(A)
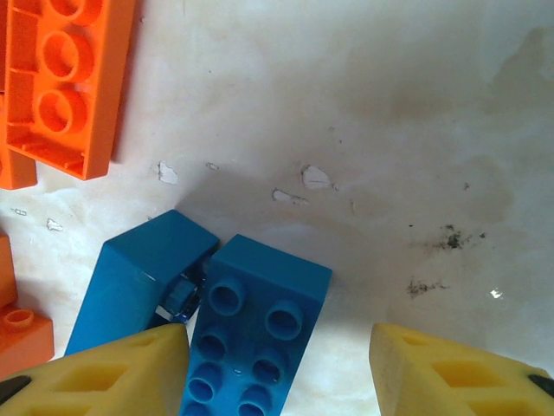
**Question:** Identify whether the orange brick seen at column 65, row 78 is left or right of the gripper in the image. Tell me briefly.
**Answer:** Should be left.

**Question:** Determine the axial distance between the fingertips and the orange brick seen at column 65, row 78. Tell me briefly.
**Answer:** Roughly 0.034 m.

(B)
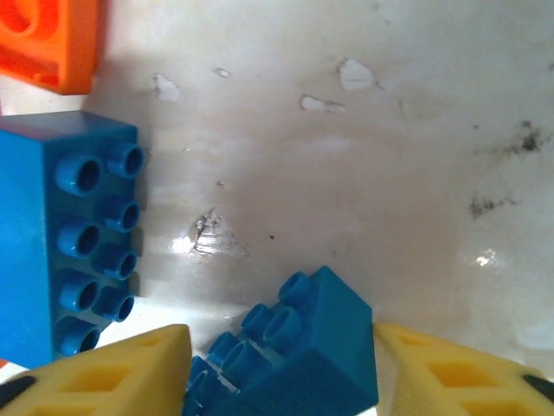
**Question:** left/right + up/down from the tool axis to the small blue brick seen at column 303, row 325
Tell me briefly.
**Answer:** About 0.005 m to the right and 0.015 m up.

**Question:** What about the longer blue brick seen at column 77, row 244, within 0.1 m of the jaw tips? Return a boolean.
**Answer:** true

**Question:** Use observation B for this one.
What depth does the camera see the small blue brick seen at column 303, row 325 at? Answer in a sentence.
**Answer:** It's 0.078 m away.

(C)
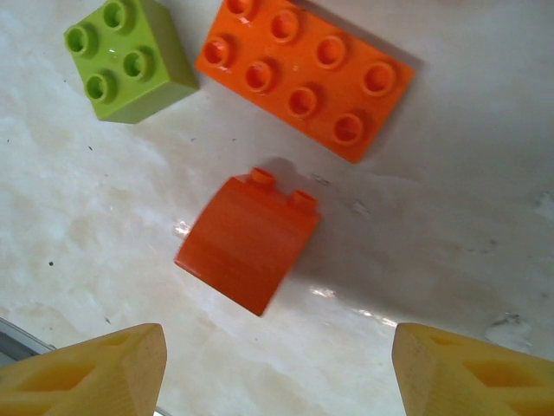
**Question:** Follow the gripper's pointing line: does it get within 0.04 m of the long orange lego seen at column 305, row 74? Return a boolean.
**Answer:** false

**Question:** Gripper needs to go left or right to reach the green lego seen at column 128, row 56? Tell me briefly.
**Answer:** Left!

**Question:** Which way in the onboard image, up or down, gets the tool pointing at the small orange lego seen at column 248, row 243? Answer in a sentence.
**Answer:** Head up to aim at the small orange lego seen at column 248, row 243.

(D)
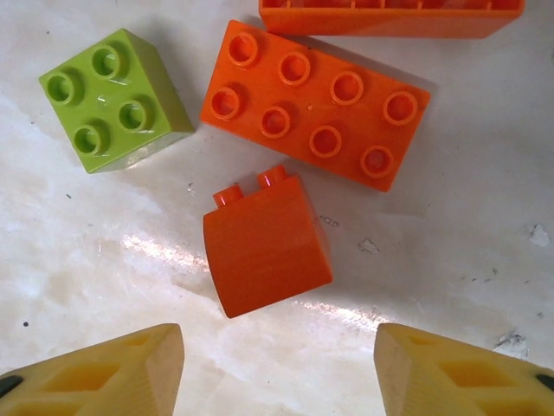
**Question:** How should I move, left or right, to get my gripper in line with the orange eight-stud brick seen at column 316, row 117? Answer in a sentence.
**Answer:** That's right.

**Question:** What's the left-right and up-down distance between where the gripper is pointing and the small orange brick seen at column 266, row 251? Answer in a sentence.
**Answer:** Adjust 0.003 m to the left and 0.021 m up.

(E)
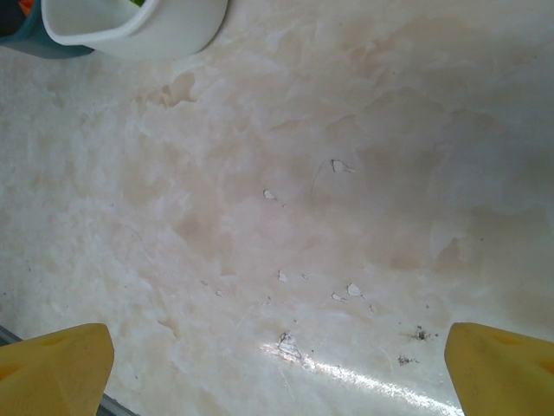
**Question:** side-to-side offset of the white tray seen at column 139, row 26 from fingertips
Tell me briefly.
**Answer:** Maybe 0.084 m to the left.

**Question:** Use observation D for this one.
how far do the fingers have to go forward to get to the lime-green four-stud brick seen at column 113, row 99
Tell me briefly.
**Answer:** 0.034 m or so.

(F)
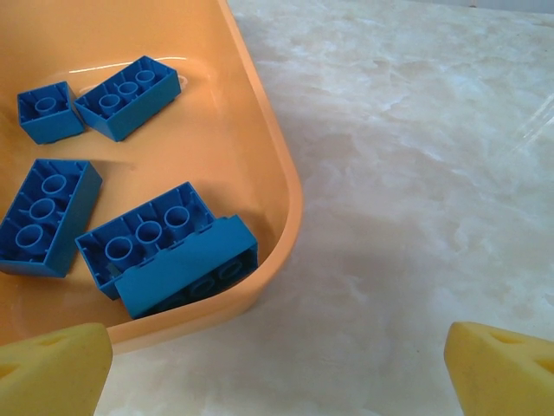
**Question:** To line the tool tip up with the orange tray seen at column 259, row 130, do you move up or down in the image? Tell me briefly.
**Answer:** Direction: up.

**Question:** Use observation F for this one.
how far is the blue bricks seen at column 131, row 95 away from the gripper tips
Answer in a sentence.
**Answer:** The fingertips are 0.201 m from the blue bricks seen at column 131, row 95.

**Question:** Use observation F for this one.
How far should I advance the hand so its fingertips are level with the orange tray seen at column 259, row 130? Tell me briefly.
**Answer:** About 0.106 m, forward only.

